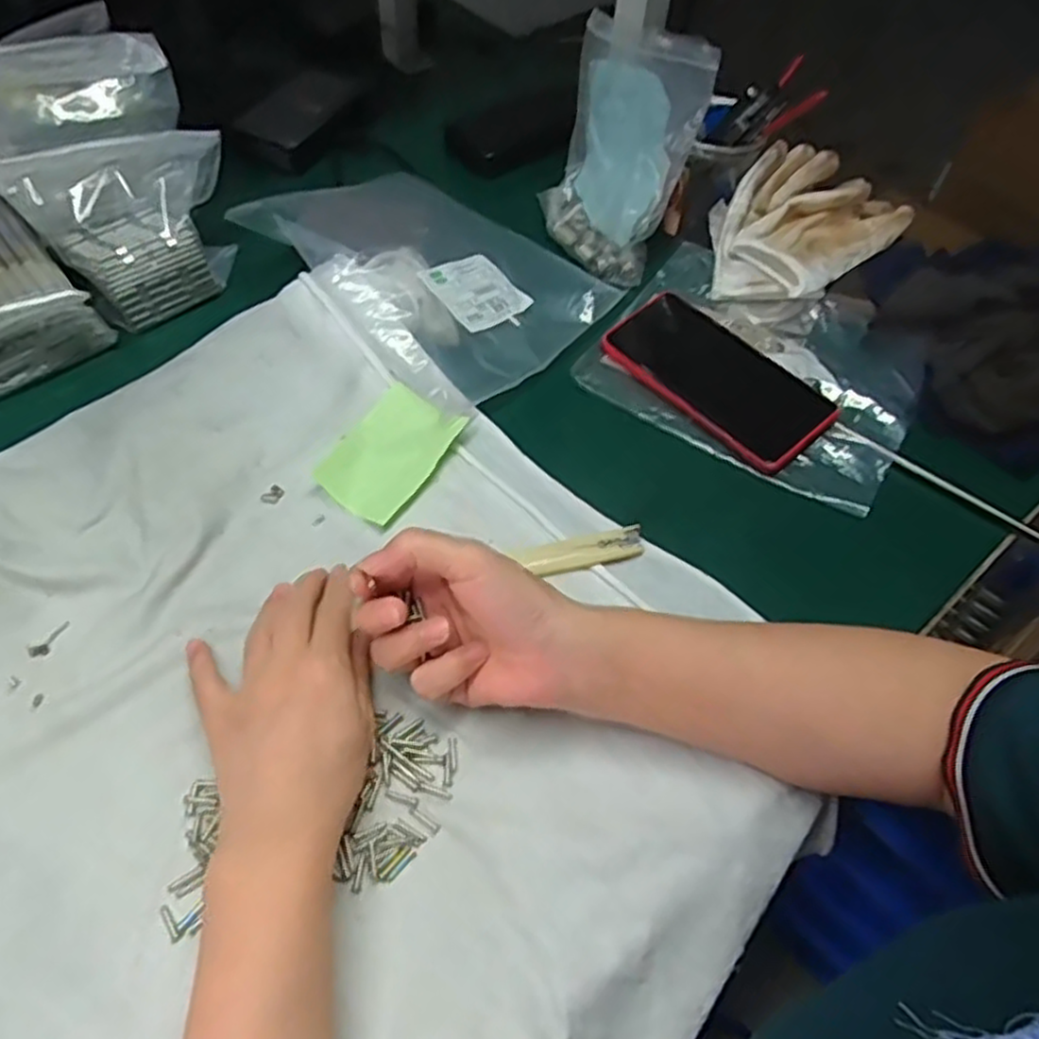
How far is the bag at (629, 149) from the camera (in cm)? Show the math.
Edges: (657, 29), (590, 273)
Actual size ≈ 20.4 cm
Size in the image = √((657 − 590)² + (273 − 29)²) = 253 px
Focal length ≈ 750 px
Depth = focal length × actual size ÷ size in the image = 750 × 20.4 ÷ 253 = 60.5 cm
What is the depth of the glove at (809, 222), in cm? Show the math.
Edges: (708, 217), (913, 217)
Actual size ≈ 16.5 cm
Size in the image = 913 − 708 = 205 px
Depth = focal length × actual size ÷ size in the image = 750 × 16.5 ÷ 205 = 60.4 cm
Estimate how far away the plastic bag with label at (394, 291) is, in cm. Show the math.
Edges: (259, 199), (551, 363)
Actual size ≈ 25.2 cm
Size in the image = √((551 − 259)² + (363 − 199)²) = 335 px
Depth = focal length × actual size ÷ size in the image = 750 × 25.2 ÷ 335 = 56.4 cm
